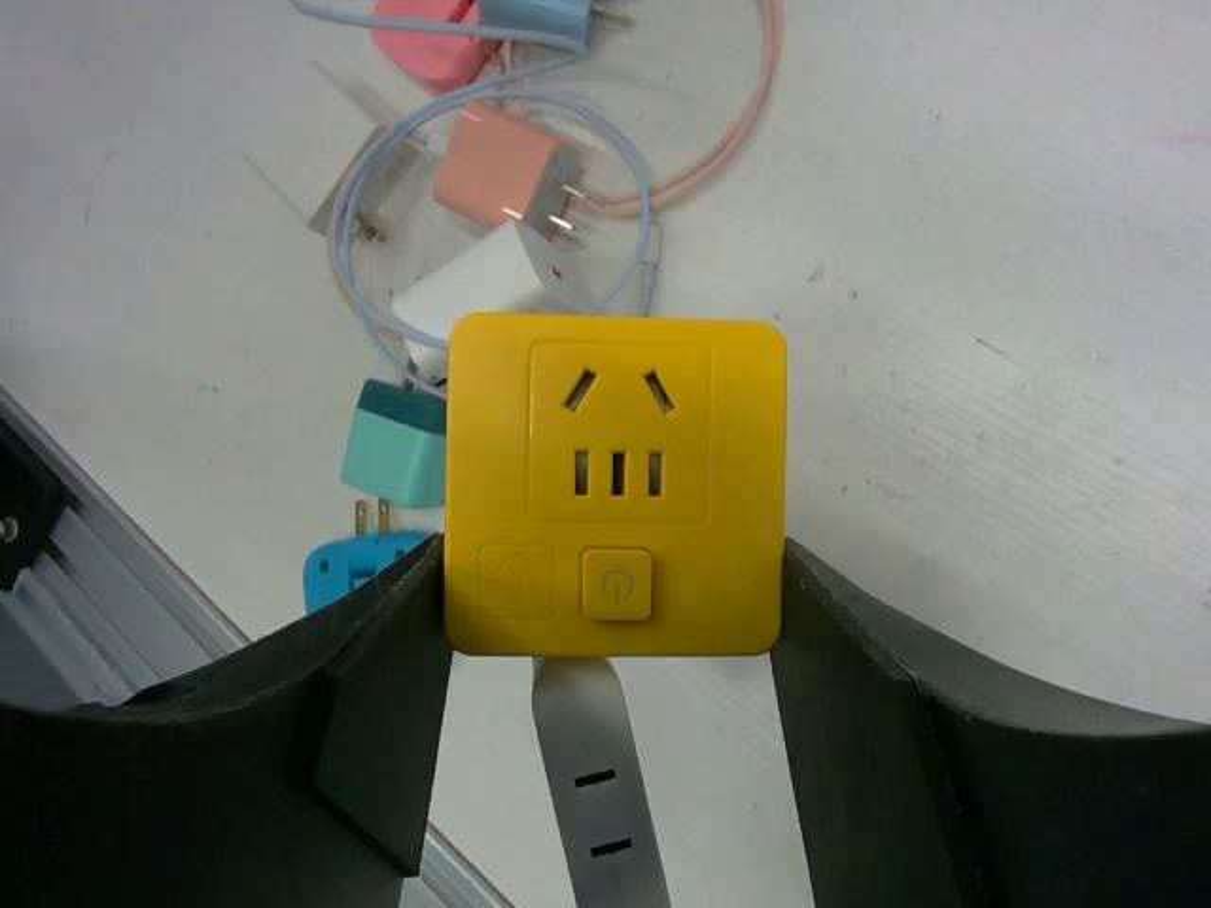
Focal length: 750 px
Query: To touch the pink power strip, would the camera have to travel farther than the yellow plug is from it?
Result: Yes
Query: If you set aside whichever of the yellow plug and the pink power strip is farther from the camera, is the pink power strip what remains?
Result: No
